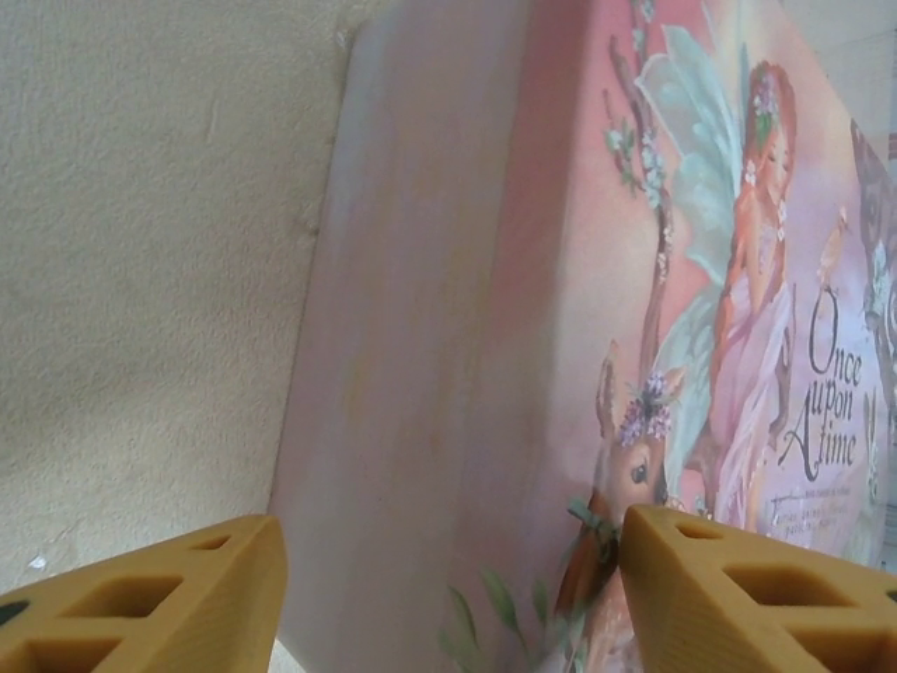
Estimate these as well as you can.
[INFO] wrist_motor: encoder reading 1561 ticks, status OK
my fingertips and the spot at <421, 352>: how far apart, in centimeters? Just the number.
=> 3.3
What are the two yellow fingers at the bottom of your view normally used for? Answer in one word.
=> Gripping
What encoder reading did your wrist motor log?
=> The wrist motor logged an encoder reading of 1561 ticks.
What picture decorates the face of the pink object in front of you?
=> A winged fairy and a deer
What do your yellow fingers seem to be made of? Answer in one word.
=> Plastic
